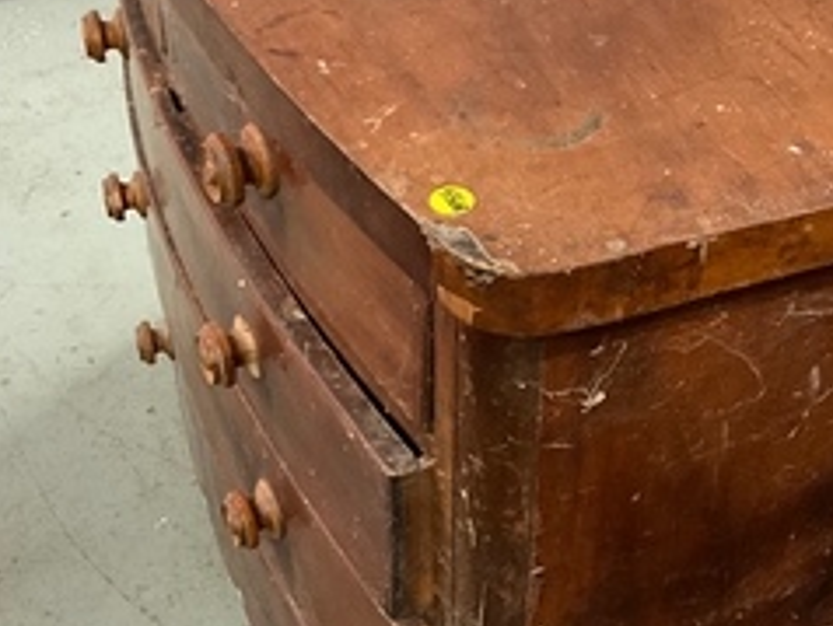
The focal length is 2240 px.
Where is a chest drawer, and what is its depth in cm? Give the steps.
Position in the image: (281, 372)
Edges: (127, 64), (421, 603)
Span in the image = sqrt((421 - 127)^2 + (603 - 64)^2) = 614 px
True span: about 52.0 cm
Depth = focal length * true span / span in the image = 2240 * 52.0 / 614 = 189.7 cm
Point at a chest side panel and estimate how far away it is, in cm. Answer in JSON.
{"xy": [740, 561], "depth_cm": 186.3}
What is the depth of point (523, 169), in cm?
160.3
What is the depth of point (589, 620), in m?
1.835
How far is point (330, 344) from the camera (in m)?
1.834
